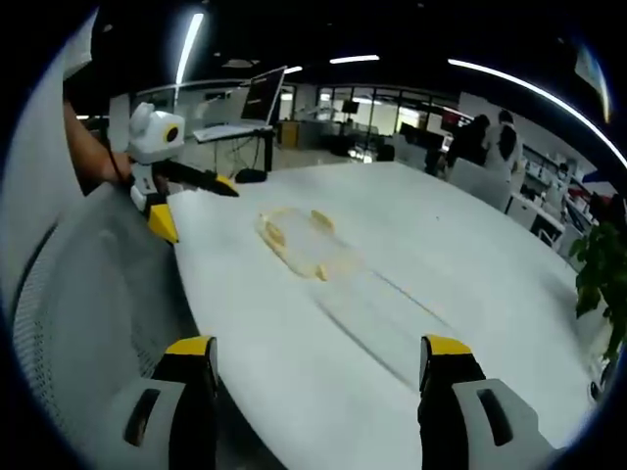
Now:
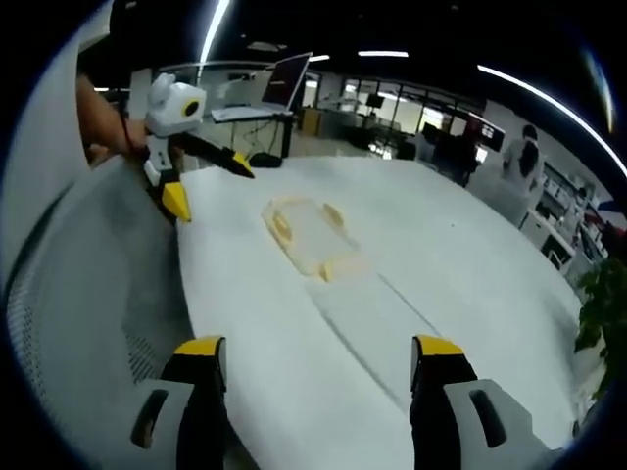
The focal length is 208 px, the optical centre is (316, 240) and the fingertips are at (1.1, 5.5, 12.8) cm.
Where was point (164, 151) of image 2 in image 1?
[148, 177]
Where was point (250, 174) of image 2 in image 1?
[234, 193]
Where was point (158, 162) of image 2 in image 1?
[143, 186]
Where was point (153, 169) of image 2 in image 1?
[139, 194]
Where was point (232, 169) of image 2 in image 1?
[216, 190]
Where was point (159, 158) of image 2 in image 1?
[144, 183]
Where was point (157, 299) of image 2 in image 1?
[163, 309]
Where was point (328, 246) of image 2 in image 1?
[321, 249]
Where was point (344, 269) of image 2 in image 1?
[339, 268]
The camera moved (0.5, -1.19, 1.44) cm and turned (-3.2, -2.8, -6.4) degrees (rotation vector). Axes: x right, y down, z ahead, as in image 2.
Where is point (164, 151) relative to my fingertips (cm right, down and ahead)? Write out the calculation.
In image 1: (148, 177)
Lens distortion: too large to triangulate
Estimated depth: about 19.0 cm
Right of the camera: about -19.1 cm
Down from the camera: about -11.2 cm
Offset = (right, down, depth) - fingertips = (-19.1, -11.2, 19.0) - (1.1, 5.5, 12.8) = (-20.2, -16.7, 6.2) cm
Between the fingers? no
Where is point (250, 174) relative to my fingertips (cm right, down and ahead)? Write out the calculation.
In image 1: (234, 193)
Lens distortion: small
With the camera's turn undone = (234, 193) rotated by (3.2, 2.8, 6.4) degrees = (251, 173)
Parallax in x = 251 - 250 = 1 px, too small to triangulate
Estimated depth: about 28.8 cm
Right of the camera: about -9.9 cm
Down from the camera: about -9.8 cm
Offset = (right, down, depth) - fingertips = (-9.9, -9.8, 28.8) - (1.1, 5.5, 12.8) = (-11.0, -15.3, 16.0) cm
Between the fingers? no
